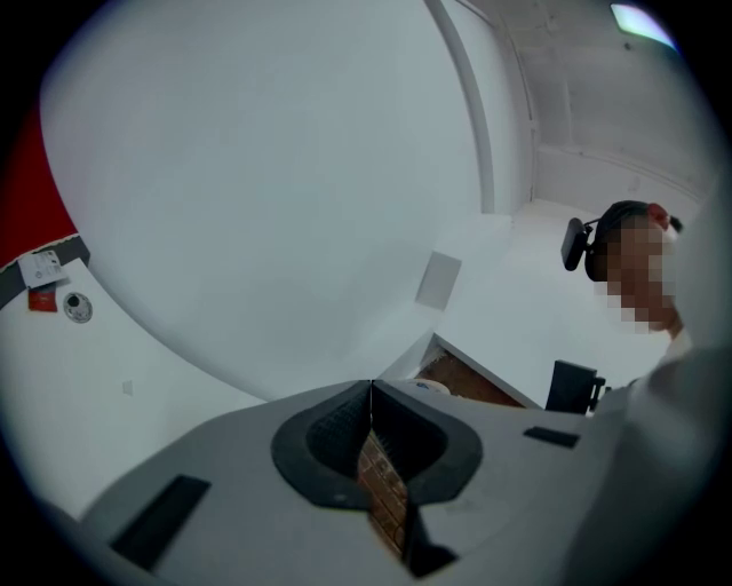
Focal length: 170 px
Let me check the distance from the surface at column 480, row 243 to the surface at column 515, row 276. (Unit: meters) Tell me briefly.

Close to 0.306 m.

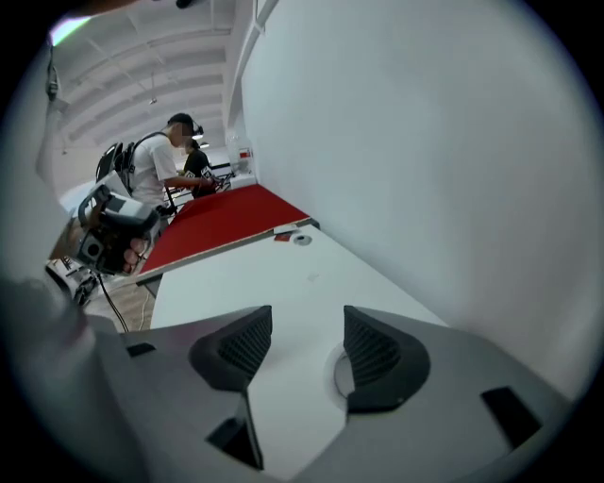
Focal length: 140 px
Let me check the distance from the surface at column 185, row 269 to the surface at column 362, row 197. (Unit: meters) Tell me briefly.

Close to 0.605 m.

